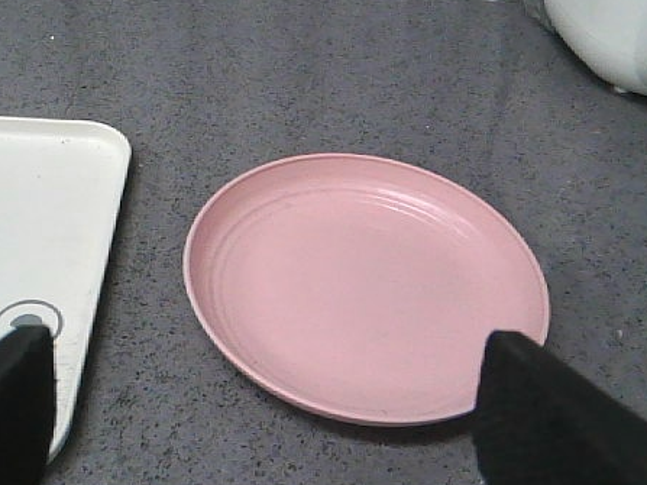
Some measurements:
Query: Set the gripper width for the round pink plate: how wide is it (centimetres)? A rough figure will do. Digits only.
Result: 19
